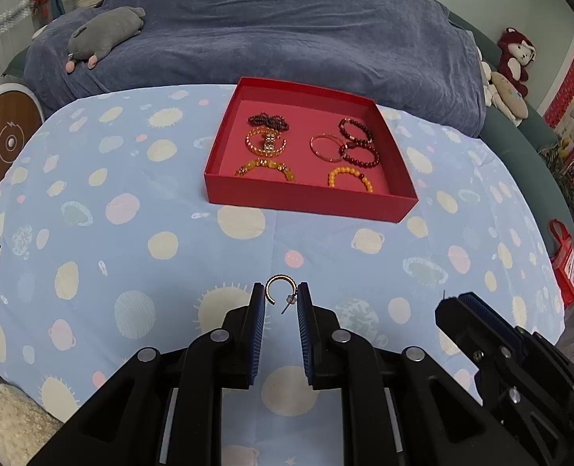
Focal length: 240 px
**Question:** Tell me if the red open box at (307, 203) is beyond 100 mm from the camera.
**Answer:** Yes

**Question:** Tell me if the dark blue blanket at (280, 29) is beyond 500 mm from the camera.
**Answer:** Yes

**Question:** Tell me if the spot at (411, 171) is beyond 300 mm from the camera.
**Answer:** Yes

**Question:** Tell me if the spot at (204, 288) is beyond 110 mm from the camera.
**Answer:** Yes

**Question:** Tell me if the spot at (215, 252) is beyond 520 mm from the camera.
**Answer:** No

**Question:** Tell me if the spot at (435, 289) is beyond 400 mm from the camera.
**Answer:** No

**Question:** How far back from the lens is the spot at (427, 103)? (Unit: mm)
**Answer:** Its depth is about 818 mm.

